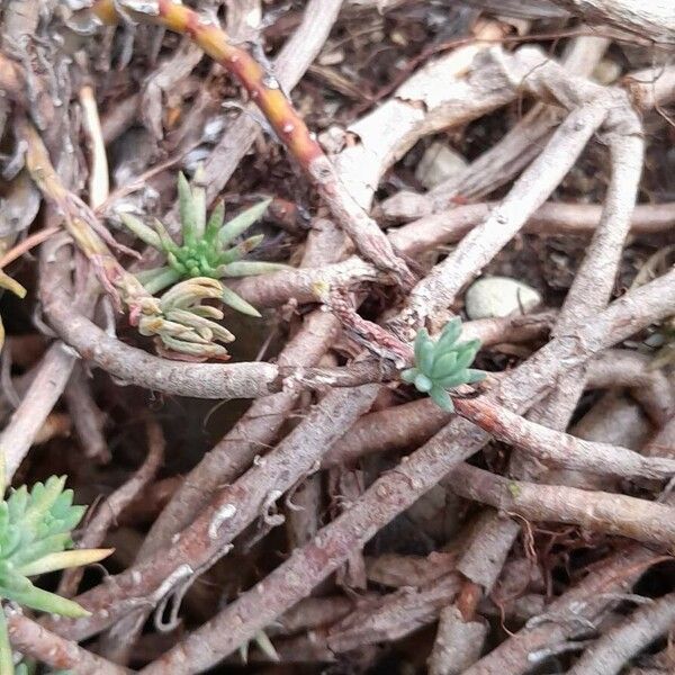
Q: What's the minimum gripper opening that fits around the dead twig at pixel 115,507?
A: 4mm.
Q: What's the minimum gripper opening that fits around the young shoot at pixel 443,363?
A: 12mm.
Q: What's the minimum gripper opening that fits around the fleshy green leaf at pixel 64,560?
A: 3mm.
Q: Please estimate how far the fleshy green leaf at pixel 64,560 lies from the gray stone at pixel 500,297.
A: 96mm.
Q: Which is closer: the dead twig at pixel 115,507, the young shoot at pixel 443,363?
A: The young shoot.
